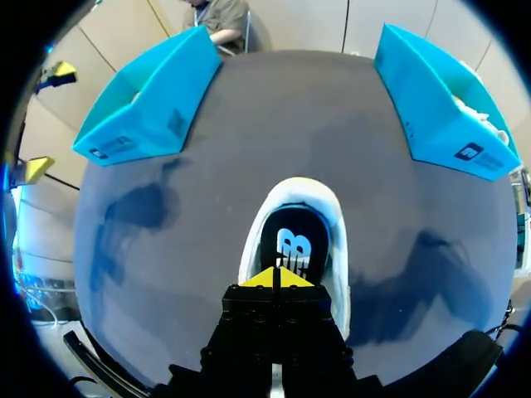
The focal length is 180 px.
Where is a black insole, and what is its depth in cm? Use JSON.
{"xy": [294, 238], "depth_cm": 13.7}
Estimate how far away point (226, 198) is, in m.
0.244
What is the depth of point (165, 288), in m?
0.222
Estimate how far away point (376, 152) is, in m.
0.236
